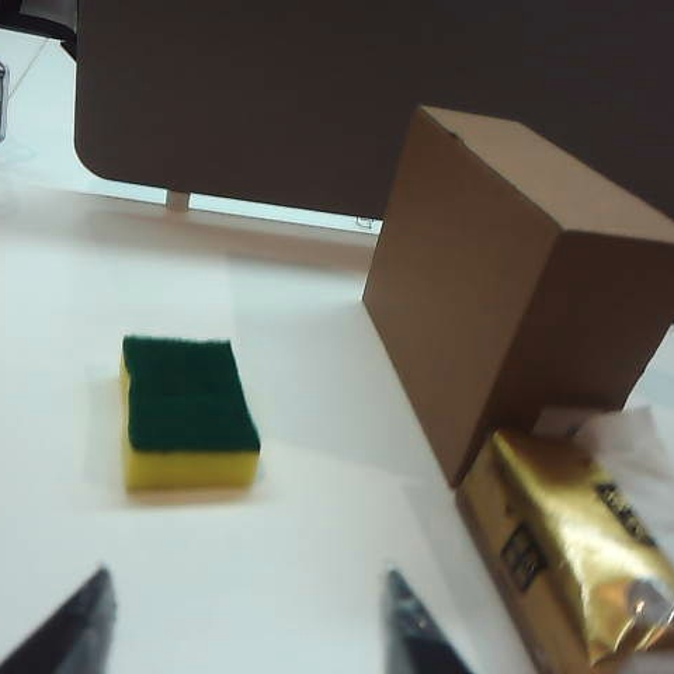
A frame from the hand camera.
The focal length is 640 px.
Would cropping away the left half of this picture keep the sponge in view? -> no
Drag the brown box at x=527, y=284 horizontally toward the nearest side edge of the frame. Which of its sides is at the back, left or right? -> left
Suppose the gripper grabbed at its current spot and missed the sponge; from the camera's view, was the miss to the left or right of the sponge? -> right
